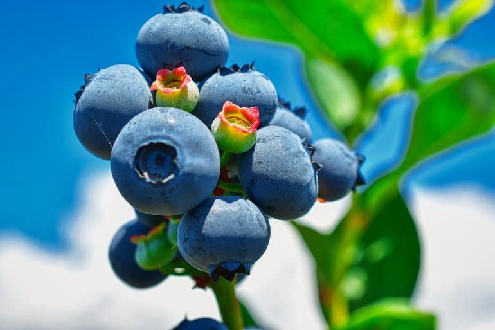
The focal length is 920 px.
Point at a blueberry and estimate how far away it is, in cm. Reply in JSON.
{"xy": [164, 161], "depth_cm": 13.6}
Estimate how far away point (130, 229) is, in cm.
17.4
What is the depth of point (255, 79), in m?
0.150
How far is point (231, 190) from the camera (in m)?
0.153
